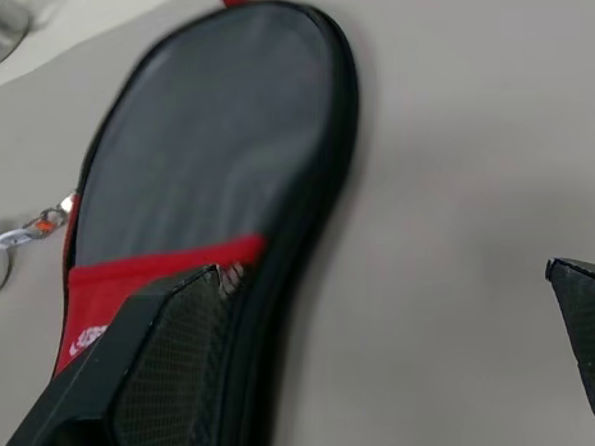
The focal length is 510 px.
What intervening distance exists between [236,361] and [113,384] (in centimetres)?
12.4

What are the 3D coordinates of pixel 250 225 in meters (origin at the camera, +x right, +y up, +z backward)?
(-0.019, -0.001, -0.211)

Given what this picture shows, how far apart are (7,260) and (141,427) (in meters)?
0.32

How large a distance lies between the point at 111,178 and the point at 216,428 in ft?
0.56

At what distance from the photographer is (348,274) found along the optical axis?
0.622ft

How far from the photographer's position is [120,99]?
32.3 cm

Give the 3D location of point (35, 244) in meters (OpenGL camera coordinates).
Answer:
(-0.167, -0.014, -0.330)

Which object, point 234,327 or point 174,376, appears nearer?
point 174,376

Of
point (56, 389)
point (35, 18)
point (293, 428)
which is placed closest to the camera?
point (56, 389)

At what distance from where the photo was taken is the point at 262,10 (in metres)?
0.28

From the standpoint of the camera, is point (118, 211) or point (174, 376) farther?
point (118, 211)

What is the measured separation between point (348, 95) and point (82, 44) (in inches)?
11.71

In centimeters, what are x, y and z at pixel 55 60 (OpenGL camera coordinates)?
(-20.6, 13.9, -44.3)

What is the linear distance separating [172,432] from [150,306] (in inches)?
0.77

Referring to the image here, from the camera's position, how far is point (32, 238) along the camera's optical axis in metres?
0.33

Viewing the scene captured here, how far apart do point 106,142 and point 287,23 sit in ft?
0.43

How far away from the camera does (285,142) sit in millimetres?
223

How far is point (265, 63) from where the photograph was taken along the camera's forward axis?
0.847ft

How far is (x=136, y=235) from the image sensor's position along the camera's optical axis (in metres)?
0.26

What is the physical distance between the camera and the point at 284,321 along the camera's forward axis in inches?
7.71

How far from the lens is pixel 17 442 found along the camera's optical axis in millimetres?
58

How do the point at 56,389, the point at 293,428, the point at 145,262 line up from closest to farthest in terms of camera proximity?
1. the point at 56,389
2. the point at 293,428
3. the point at 145,262
